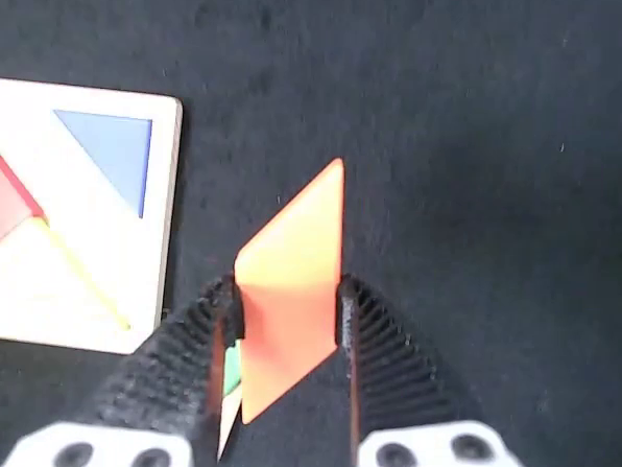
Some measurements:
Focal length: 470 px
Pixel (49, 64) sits 222 mm from the camera.
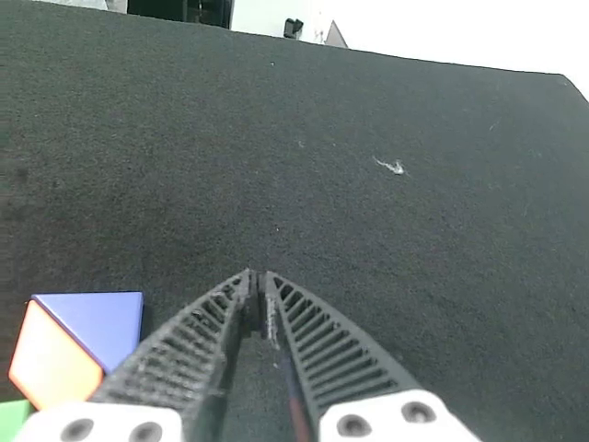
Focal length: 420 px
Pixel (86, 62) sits 305 mm from the camera.
